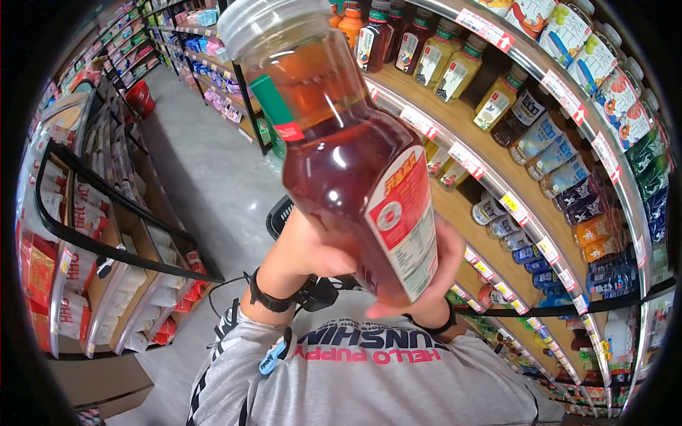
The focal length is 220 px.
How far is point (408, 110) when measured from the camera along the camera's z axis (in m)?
0.441

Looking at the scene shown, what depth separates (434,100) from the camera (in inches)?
17.76

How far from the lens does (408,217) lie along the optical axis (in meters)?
0.095

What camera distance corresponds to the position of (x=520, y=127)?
35.1cm

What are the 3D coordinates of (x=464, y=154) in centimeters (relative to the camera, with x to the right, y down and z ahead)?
(25.6, -15.4, 42.3)

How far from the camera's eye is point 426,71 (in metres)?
0.415

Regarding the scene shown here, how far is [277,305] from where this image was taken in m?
0.232

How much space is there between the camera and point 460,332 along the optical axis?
299 mm

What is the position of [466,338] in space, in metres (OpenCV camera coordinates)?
(0.185, 0.184, 0.275)

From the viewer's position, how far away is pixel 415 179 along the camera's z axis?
0.089 meters

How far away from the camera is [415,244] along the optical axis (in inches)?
4.35
